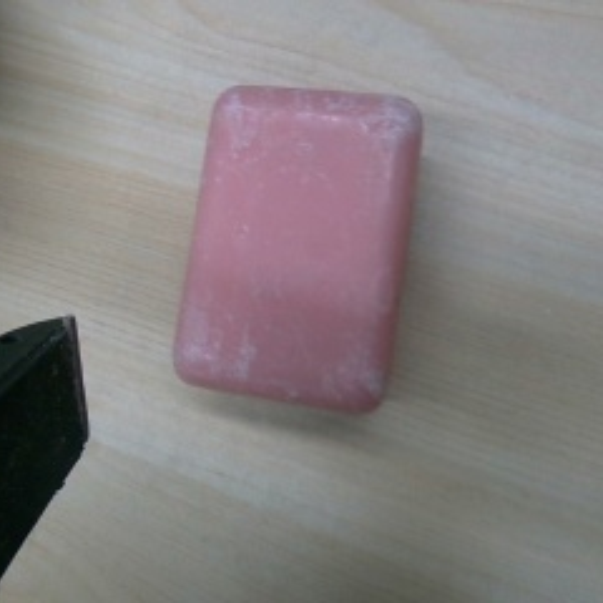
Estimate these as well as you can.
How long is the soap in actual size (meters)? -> approx. 0.075m
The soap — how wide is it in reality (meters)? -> approx. 0.052m
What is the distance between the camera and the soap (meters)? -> approx. 0.130m
